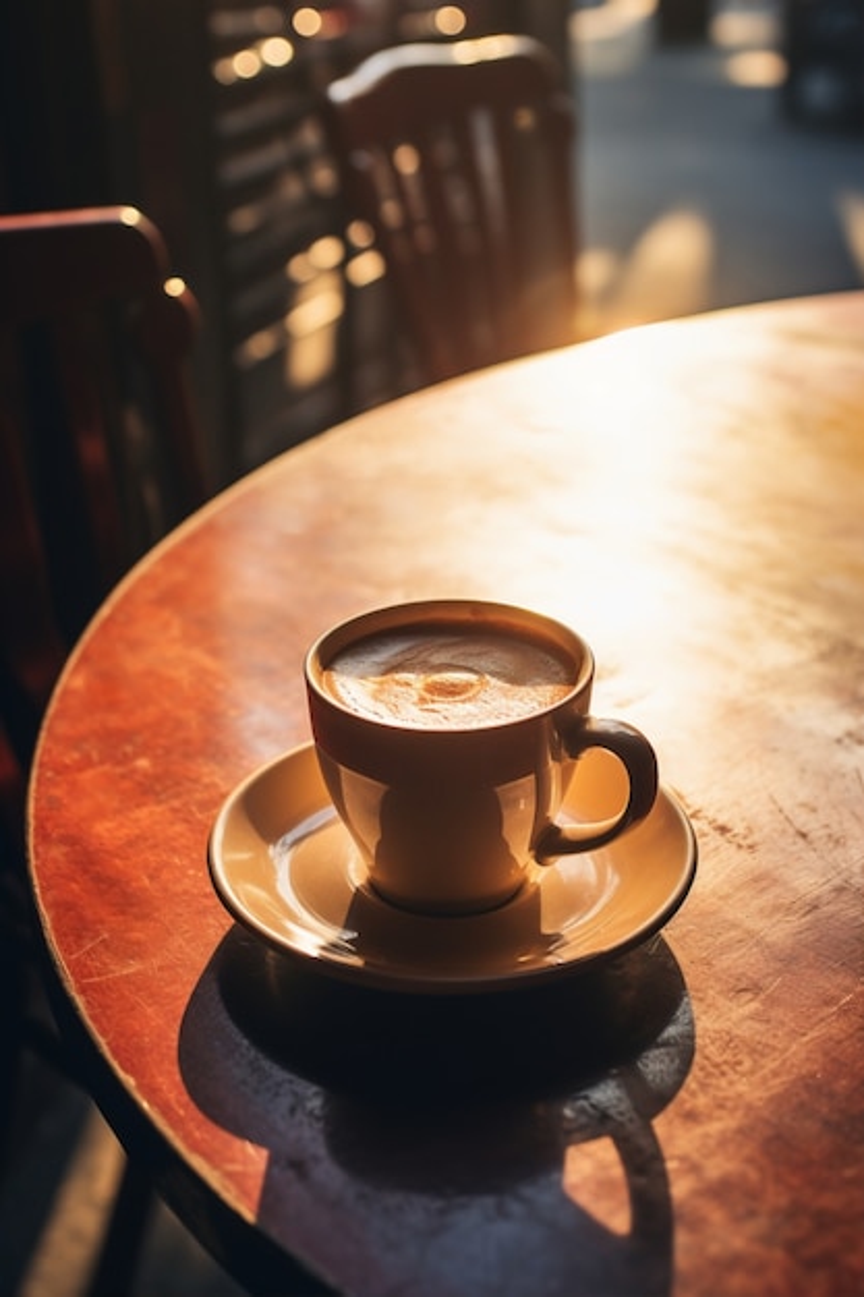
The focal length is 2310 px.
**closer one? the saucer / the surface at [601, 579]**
saucer

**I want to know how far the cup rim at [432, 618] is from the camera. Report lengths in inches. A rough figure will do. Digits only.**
29

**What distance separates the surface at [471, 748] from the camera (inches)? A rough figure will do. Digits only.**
26

